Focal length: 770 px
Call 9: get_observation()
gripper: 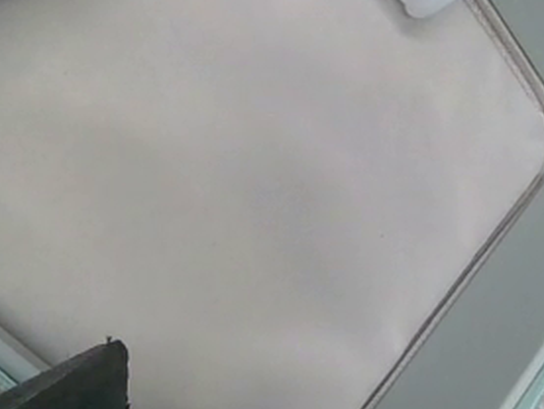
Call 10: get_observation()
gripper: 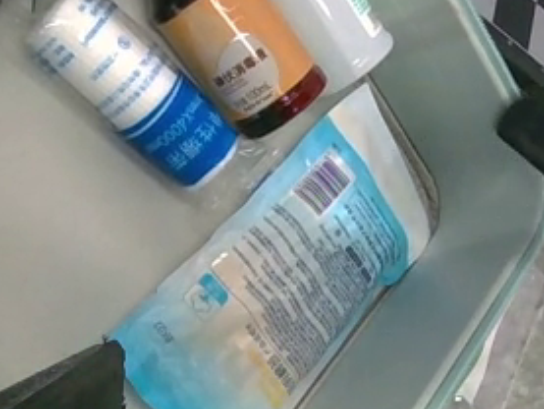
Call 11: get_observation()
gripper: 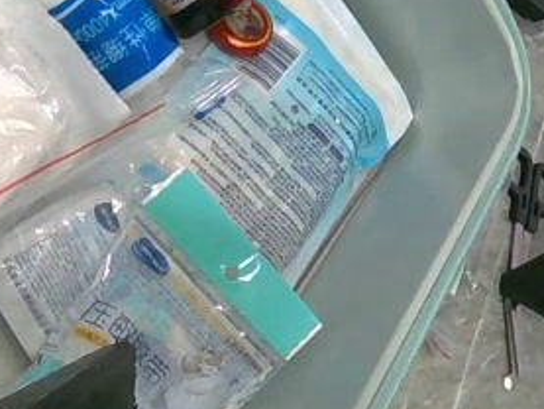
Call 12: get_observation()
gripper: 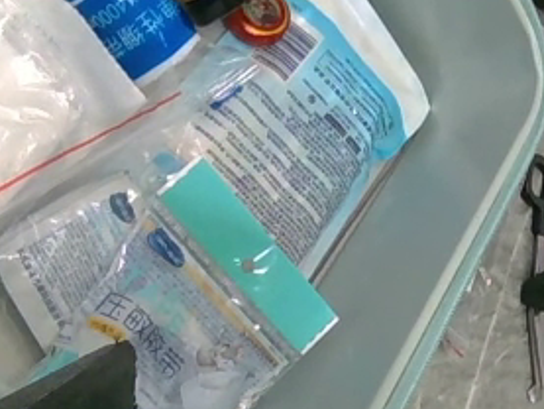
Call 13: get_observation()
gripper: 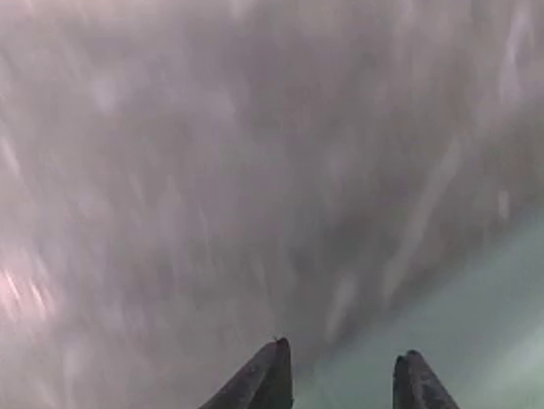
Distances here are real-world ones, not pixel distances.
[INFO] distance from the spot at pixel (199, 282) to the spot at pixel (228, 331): 1.8 centimetres
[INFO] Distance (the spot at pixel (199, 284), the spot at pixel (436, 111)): 8.6 centimetres
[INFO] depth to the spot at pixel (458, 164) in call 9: 33.9 centimetres
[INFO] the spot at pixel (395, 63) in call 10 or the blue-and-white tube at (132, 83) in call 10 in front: the blue-and-white tube at (132, 83) in call 10
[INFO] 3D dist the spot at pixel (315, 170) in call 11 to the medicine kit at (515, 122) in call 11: 8.9 centimetres
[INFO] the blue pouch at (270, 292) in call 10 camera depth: 33.8 centimetres
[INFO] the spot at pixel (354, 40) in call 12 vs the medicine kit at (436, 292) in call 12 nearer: the medicine kit at (436, 292) in call 12
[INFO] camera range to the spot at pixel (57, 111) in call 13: 21.1 centimetres
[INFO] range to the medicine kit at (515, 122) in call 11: 32.6 centimetres
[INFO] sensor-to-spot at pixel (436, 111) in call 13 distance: 22.6 centimetres
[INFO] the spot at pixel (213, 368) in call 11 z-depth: 26.7 centimetres
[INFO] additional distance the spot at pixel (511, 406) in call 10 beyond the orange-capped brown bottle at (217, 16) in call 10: 14.1 centimetres
